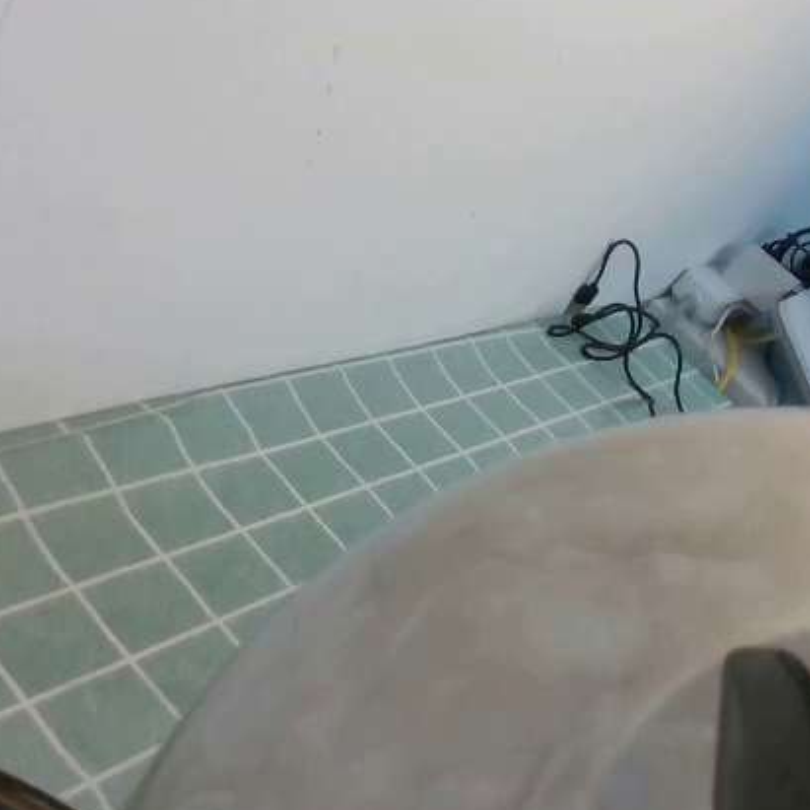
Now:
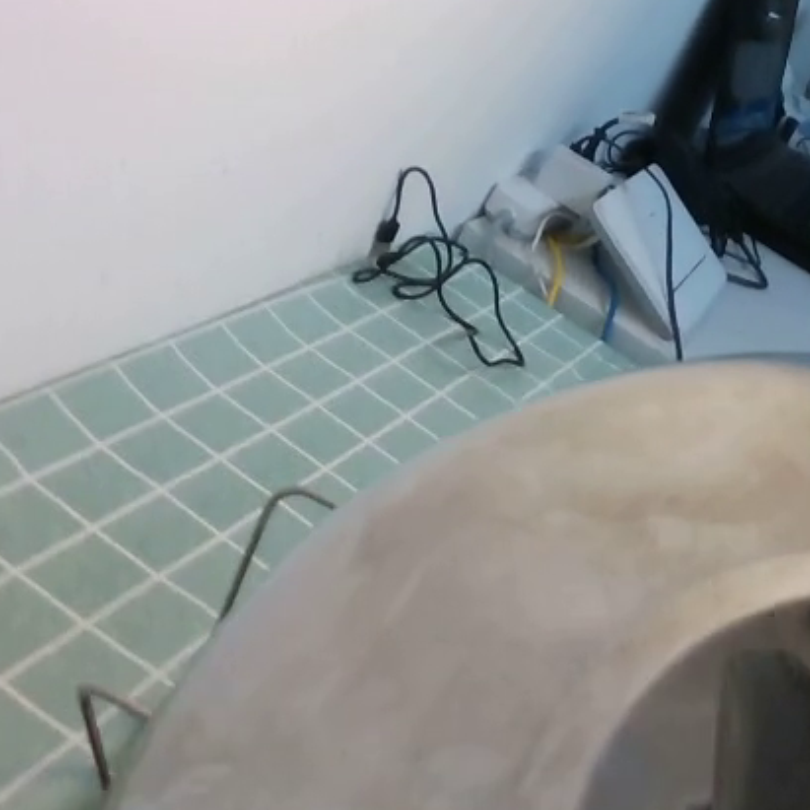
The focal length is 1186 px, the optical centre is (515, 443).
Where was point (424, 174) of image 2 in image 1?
[633, 248]
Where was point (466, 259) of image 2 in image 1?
[653, 332]
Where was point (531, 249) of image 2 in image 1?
[710, 335]
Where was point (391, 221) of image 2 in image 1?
[591, 286]
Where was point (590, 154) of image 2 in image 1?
[779, 257]
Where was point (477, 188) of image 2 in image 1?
[669, 270]
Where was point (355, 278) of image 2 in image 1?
[550, 332]
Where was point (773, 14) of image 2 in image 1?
out of view
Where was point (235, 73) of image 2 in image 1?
[508, 130]
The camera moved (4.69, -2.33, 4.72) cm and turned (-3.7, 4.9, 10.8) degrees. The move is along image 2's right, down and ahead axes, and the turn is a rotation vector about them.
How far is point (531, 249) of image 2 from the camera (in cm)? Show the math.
In image 1: (710, 335)
Lens distortion: small
Without the rotation = (710, 335) rotated by (3.7, -4.9, -10.8) degrees = (578, 234)
Parallax in x = 578 - 531 = 47 px
Pixels from centre = 578 - 515 = 63 px
Depth = (focal length * move right - pixels from centre * move ahead) / parallax = (1186 * 4.69 - 63 * 4.72) / 47 = (5562.34 - 297.36) / 47 = 5264.98 / 47 = 112.0 cm
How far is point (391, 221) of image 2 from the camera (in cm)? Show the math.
In image 1: (591, 286)
Lens distortion: small
Without the rotation = (591, 286) rotated by (3.7, -4.9, -10.8) degrees = (452, 206)
Parallax in x = 452 - 391 = 61 px
Pixels from centre = 452 - 515 = -63 px
Depth = (focal length * move right - pixels from centre * move ahead) / parallax = (1186 * 4.69 - (-63) * 4.72) / 61 = (5562.34 - (-297.36)) / 61 = 5859.7 / 61 = 96.1 cm
